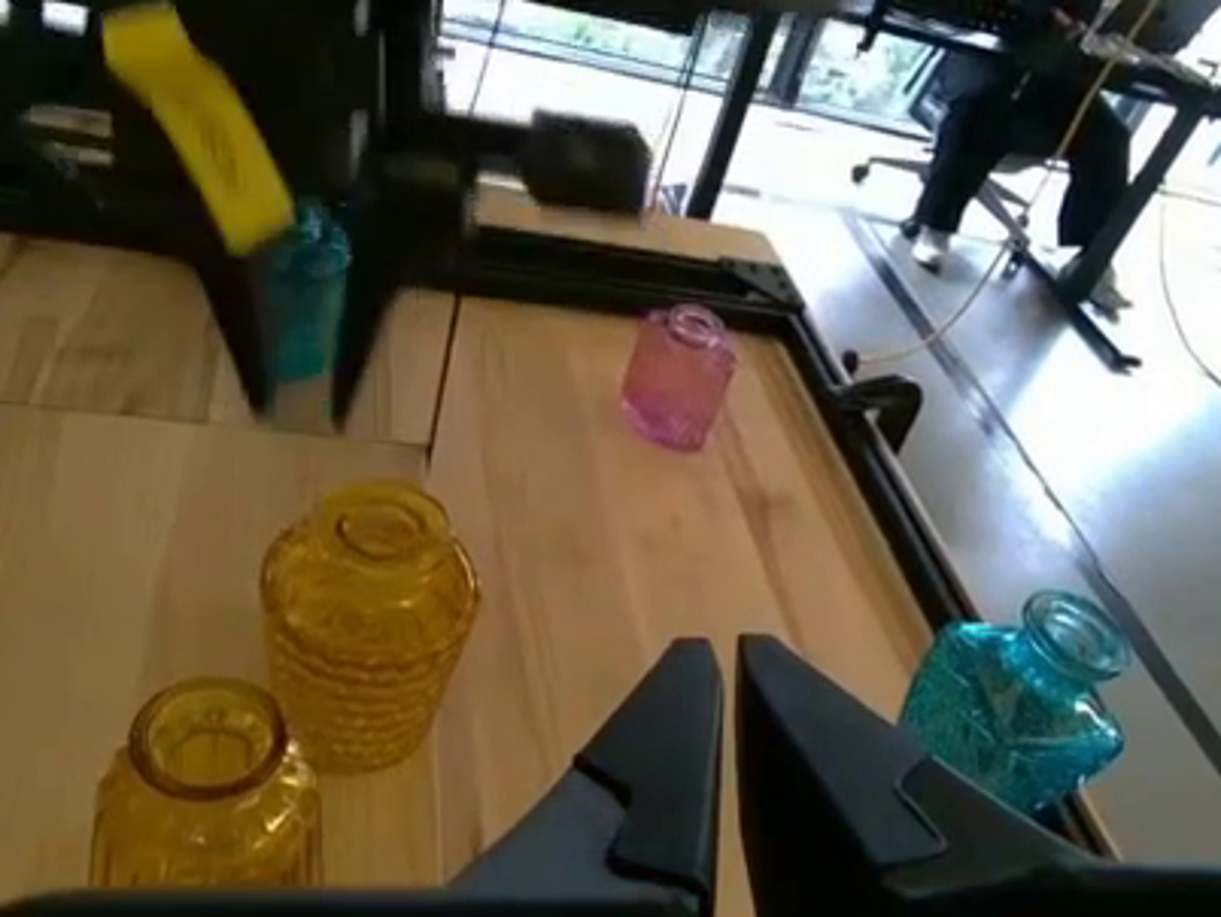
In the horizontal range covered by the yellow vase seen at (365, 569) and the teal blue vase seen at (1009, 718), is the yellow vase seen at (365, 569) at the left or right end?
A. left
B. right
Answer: A
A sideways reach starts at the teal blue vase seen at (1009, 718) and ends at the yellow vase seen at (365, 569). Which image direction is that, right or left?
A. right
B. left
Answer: B
